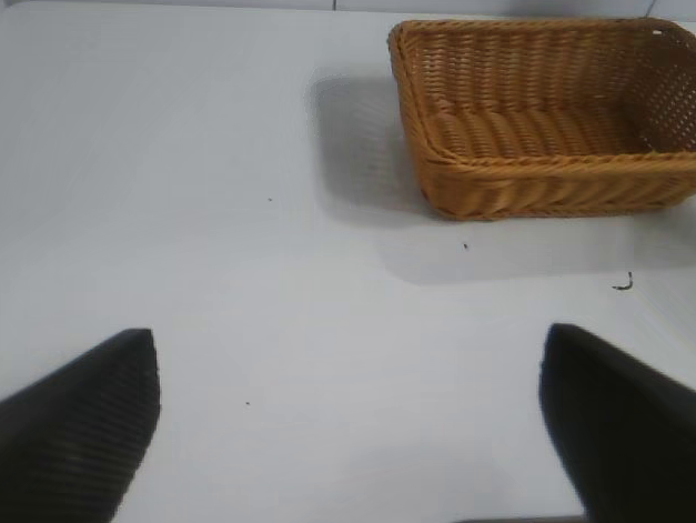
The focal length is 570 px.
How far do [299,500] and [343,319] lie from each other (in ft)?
0.38

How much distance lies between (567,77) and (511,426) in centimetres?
32.0

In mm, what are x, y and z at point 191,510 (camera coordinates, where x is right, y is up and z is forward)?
(-83, -132, 310)

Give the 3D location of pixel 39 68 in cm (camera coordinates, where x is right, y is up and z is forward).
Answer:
(-27.4, 17.2, 51.3)

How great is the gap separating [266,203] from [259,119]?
0.325 ft

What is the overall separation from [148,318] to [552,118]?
378 mm

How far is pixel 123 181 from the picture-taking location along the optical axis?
44.0 cm

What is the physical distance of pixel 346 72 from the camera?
1.795ft

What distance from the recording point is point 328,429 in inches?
13.41

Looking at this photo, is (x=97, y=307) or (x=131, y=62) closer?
(x=97, y=307)

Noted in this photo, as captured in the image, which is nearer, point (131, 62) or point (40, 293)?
point (40, 293)

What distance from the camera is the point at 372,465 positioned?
0.33 meters

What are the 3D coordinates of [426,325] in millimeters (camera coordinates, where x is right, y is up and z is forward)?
(53, -43, 385)

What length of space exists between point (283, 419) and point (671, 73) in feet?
1.37

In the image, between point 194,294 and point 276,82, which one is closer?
point 194,294

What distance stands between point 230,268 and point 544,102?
32.2cm

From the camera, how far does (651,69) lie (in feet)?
1.61

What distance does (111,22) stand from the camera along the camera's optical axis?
0.57 m

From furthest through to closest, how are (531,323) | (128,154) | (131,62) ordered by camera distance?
(131,62) > (128,154) > (531,323)

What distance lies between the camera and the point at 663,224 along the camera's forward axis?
45.7 cm

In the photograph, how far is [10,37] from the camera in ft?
1.77

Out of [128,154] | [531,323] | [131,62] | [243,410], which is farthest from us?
[131,62]

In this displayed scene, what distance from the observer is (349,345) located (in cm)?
37.2
